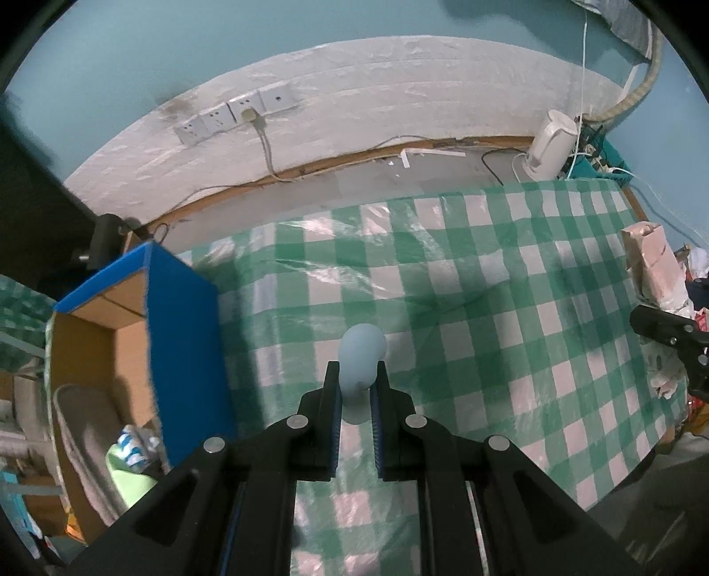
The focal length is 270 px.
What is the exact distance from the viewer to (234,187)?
787 millimetres

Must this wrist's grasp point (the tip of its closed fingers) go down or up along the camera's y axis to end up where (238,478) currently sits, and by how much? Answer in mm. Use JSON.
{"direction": "down", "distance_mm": 19}

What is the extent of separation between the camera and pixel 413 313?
250 millimetres

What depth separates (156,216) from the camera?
0.777m

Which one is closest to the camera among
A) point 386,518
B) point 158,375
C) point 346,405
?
point 346,405

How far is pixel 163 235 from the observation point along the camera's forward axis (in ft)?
2.615

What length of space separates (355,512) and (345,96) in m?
0.824

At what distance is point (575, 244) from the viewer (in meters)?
0.260

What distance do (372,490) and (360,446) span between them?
43mm

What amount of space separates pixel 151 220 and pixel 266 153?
52.5 cm

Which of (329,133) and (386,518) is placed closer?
(386,518)

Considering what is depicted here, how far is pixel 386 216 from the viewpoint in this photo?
10.61 inches

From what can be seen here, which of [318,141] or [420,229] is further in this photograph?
[318,141]

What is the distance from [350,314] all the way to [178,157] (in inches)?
29.90

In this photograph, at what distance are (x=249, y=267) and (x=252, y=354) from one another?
0.293ft

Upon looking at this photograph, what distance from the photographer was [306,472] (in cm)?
6.6

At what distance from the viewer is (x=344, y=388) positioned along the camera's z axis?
0.104 metres

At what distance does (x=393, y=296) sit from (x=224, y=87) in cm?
65.8

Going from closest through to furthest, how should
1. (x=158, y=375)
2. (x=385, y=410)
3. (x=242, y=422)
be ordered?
1. (x=385, y=410)
2. (x=158, y=375)
3. (x=242, y=422)

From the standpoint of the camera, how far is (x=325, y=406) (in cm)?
8.9

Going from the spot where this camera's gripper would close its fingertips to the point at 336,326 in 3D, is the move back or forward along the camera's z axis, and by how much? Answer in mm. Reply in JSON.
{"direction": "forward", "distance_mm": 113}

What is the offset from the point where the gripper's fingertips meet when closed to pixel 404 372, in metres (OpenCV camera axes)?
(0.046, 0.031, 0.102)

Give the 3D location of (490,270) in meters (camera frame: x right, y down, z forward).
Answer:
(0.145, -0.030, 0.260)

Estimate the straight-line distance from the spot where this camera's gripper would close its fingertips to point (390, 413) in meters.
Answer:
0.048

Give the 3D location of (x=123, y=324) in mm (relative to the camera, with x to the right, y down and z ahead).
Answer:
(-314, 36, 273)

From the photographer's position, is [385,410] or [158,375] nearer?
[385,410]

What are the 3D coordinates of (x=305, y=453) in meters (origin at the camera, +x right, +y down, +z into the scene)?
(-0.014, 0.045, 0.070)
